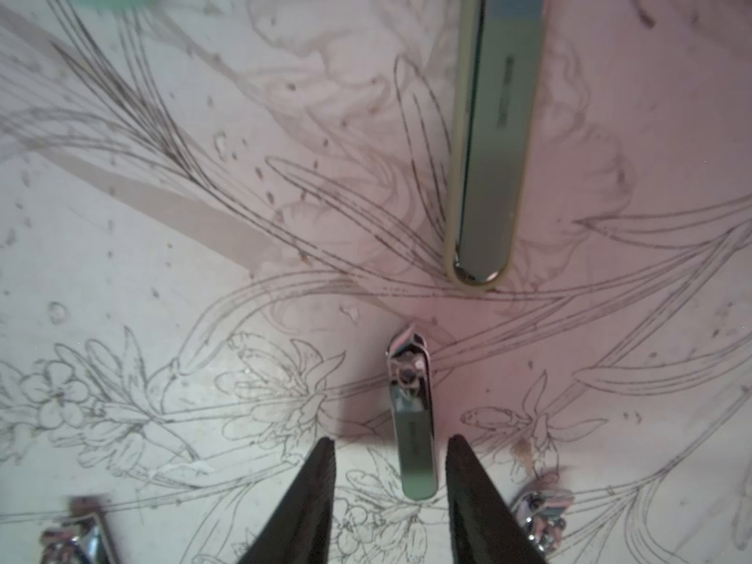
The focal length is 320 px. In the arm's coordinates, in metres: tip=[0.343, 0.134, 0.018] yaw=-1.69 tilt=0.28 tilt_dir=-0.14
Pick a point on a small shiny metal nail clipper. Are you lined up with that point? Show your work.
Small shiny metal nail clipper: pixel (413, 424)
Where the gripper would land: (392, 456)
Error right in the image ≈ 0.006 m
Error up in the image ≈ 0.011 m
Image right, in the arm's axes = (cos(yaw), sin(yaw)) = (cos(-1.69), sin(-1.69)) = (-0.119, -0.993)
Image up, in the arm's axes = (-sin(yaw), cos(yaw)) = (0.993, -0.119)
Move = error right * image right + error up * image up = 0.006 * (-0.119, -0.993) + 0.011 * (0.993, -0.119) = (0.010, -0.007) m
New position = tip + move = (0.343, 0.134) + (0.010, -0.007) = (0.353, 0.127) m
Length of the move = sqrt(0.010^2 + (-0.007)^2) = 0.012 m
Lined up (within 0.02 m)? 0.012 < 0.02, so yes
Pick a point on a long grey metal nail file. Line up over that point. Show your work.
Long grey metal nail file: pixel (488, 146)
Where the gripper would land: (392, 456)
Error right in the image ≈ 0.022 m
Error up in the image ≈ 0.081 m
Image right, in the arm's axes = (cos(yaw), sin(yaw)) = (cos(-1.69), sin(-1.69)) = (-0.119, -0.993)
Image up, in the arm's axes = (-sin(yaw), cos(yaw)) = (0.993, -0.119)
Move = error right * image right + error up * image up = 0.022 * (-0.119, -0.993) + 0.081 * (0.993, -0.119) = (0.078, -0.031) m
New position = tip + move = (0.343, 0.134) + (0.078, -0.031) = (0.421, 0.103) m
Length of the move = sqrt(0.078^2 + (-0.031)^2) = 0.084 m
Lined up before the move (within 0.02 m)? 0.084 >= 0.02, so no
